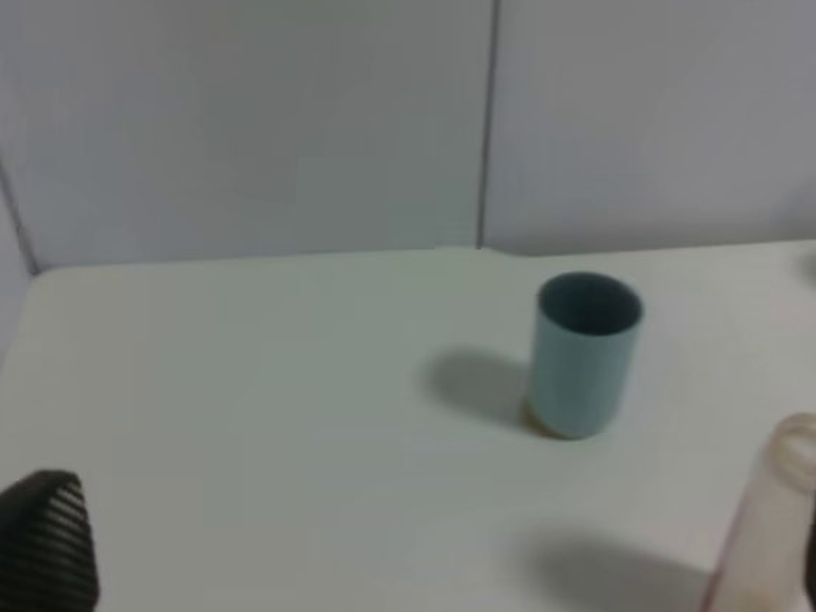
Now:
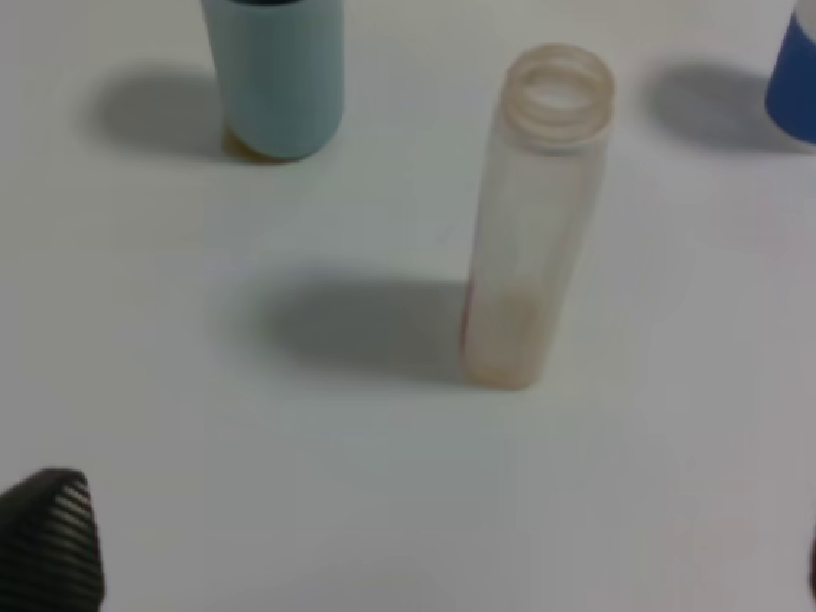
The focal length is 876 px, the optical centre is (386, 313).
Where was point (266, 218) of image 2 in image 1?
[546, 482]
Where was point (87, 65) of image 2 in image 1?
[425, 339]
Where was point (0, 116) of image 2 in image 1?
[361, 366]
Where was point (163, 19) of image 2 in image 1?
[484, 312]
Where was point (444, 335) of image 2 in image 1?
[684, 611]
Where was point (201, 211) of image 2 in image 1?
[497, 466]
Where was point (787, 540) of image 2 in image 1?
out of view
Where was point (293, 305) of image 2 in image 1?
[561, 557]
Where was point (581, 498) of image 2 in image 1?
out of view
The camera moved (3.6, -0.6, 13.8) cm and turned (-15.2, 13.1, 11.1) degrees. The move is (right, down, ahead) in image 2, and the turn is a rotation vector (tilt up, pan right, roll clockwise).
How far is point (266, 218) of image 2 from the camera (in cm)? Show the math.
In image 1: (546, 482)
Lens distortion: small
With the camera's turn undone = (546, 482) rotated by (15.2, -13.1, -11.1) degrees = (350, 233)
Shift in x = 350 − 266 = 84 px
Pixels from centre = 350 − 386 = -36 px
Depth = (focal length × move right − pixels from centre × move ahead) ÷ shift = (876 × 3.6 − (-36) × 13.8) ÷ 84 = (3153.6 − (-496.8)) ÷ 84 = 3650.4 ÷ 84 = 43.5 cm
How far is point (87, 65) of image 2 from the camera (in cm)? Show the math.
In image 1: (425, 339)
Lens distortion: small
With the camera's turn undone = (425, 339) rotated by (15.2, -13.1, -11.1) degrees = (202, 113)
Shift in x = 202 − 87 = 115 px
Pixels from centre = 202 − 386 = -184 px
Depth = (focal length × move right − pixels from centre × move ahead) ÷ shift = (876 × 3.6 − (-184) × 13.8) ÷ 115 = (3153.6 − (-2539.2)) ÷ 115 = 5692.8 ÷ 115 = 49.5 cm
